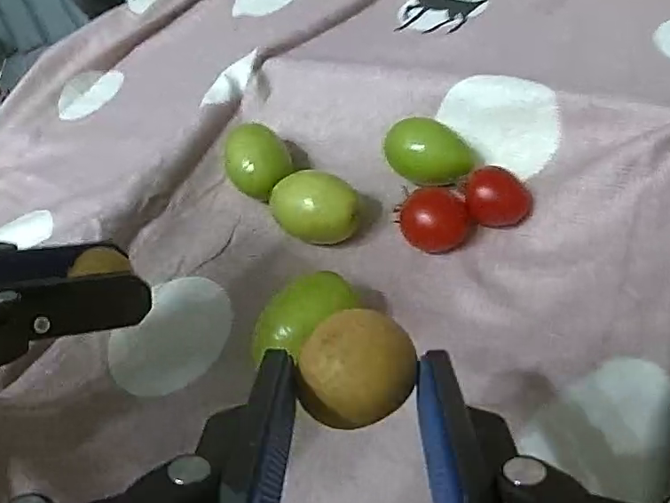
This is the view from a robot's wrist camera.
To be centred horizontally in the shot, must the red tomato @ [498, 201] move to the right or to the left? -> left
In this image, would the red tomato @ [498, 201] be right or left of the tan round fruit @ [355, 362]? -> right
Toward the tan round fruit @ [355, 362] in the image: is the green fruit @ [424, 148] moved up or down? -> down
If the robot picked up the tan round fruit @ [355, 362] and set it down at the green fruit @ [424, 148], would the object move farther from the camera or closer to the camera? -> farther
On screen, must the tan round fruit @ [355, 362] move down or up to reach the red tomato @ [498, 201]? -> up
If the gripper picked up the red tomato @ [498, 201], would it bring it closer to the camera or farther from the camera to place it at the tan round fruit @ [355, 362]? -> closer
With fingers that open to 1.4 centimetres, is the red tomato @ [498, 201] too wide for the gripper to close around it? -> yep
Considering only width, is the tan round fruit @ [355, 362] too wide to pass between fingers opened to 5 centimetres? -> nope
